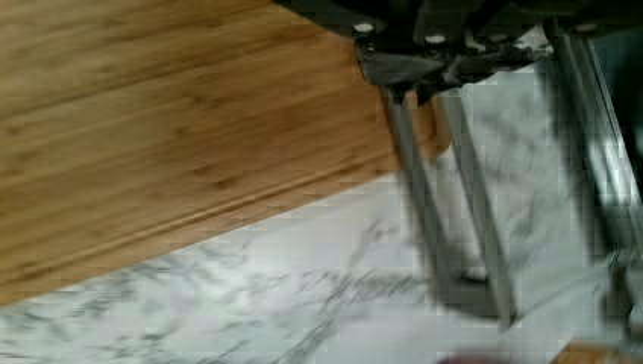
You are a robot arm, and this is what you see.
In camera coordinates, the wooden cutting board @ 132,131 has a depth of 37.0 cm.
